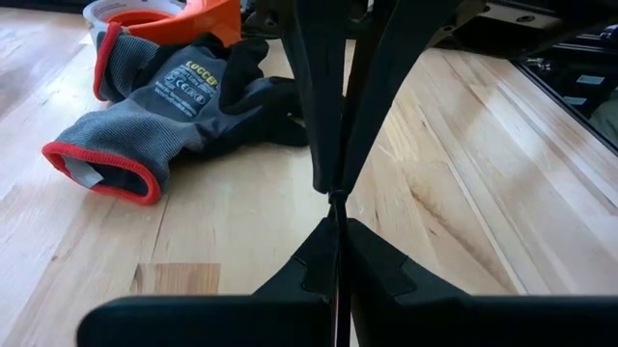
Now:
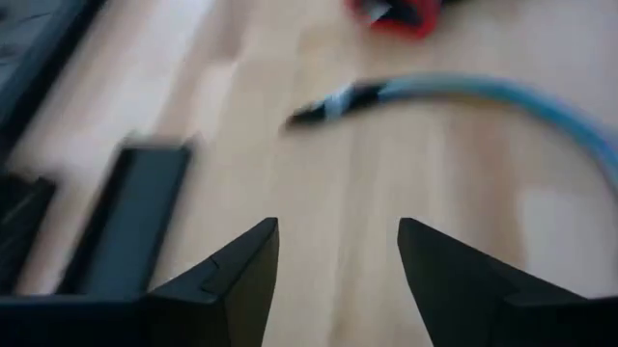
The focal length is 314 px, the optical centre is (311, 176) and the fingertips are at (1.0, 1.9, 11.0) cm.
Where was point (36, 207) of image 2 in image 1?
out of view
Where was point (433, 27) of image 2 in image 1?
[160, 194]
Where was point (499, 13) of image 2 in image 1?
[243, 174]
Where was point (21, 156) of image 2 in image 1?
out of view
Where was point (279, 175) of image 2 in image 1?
out of view
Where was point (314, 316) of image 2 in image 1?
out of view
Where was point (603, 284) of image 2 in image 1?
out of view
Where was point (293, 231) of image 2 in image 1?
out of view
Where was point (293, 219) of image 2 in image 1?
out of view
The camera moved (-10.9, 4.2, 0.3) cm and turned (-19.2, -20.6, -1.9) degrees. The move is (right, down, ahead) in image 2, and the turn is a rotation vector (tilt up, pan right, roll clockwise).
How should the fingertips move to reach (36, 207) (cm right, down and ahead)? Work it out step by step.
Match in image 1: out of view, so can't triangulate
Depth by eye ≈ 20.3 cm
Right of the camera ≈ -18.1 cm
Down from the camera ≈ 2.0 cm
From the fingertips = (right, down, depth) - fingertips = (-18.1, 2.0, 20.3) - (1.0, 1.9, 11.0) = (-19.1, 0.1, 9.3) cm
Between the fingers? no
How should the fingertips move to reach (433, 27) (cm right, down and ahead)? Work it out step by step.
Match in image 1: (160, 194)
Lens distortion: small
Without the rotation = (160, 194) rotated by (19.2, 20.6, 1.9) degrees = (282, 86)
Disparity in x = 282 - 433 = -151 px
Pixels from centre = 282 - 311 = -29 px
Depth = (focal length · move right - pixels from centre · move ahead) / disparity = (314 · (-10.9) - (-29) · 0.3) / (-151) = (-3422.6 - (-8.7)) / (-151) = -3413.9 / (-151) = 22.6 cm
Right of the camera ≈ 8.8 cm
Down from the camera ≈ -10.9 cm
From the fingertips = (right, down, depth) - fingertips = (8.8, -10.9, 22.6) - (1.0, 1.9, 11.0) = (7.8, -12.8, 11.6) cm
Between the fingers? no
